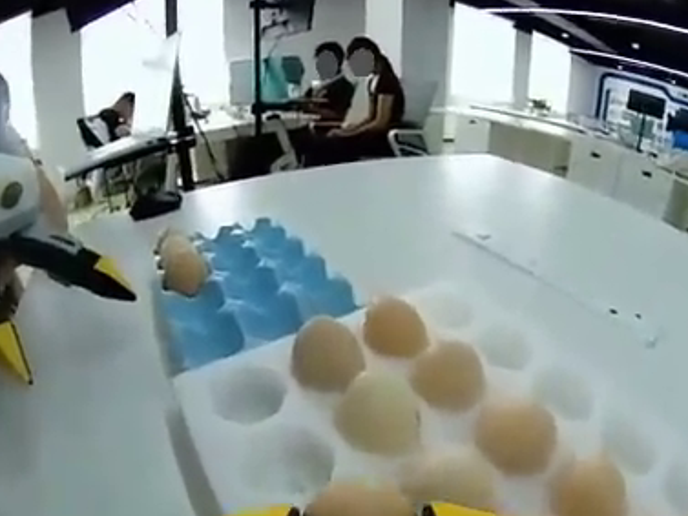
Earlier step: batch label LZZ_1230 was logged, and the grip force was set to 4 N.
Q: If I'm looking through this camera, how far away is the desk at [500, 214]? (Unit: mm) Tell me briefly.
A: Maybe 587 millimeters.
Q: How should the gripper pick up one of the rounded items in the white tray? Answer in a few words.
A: Gently, with a light, even grip
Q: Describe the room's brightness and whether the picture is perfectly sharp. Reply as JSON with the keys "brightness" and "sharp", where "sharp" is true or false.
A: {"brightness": "bright", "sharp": false}
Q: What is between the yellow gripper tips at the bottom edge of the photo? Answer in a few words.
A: A brownish egg
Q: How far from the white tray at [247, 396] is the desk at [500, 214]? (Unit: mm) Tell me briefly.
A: Close to 517 millimeters.
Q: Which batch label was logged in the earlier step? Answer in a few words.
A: LZZ_1230
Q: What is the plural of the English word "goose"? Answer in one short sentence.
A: The plural of "goose" is "geese".
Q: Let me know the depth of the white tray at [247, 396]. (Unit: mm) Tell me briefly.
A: Roughly 200 millimeters from the viewpoint.
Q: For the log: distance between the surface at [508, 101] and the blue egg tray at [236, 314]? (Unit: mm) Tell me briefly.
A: Just about 6525 millimeters.
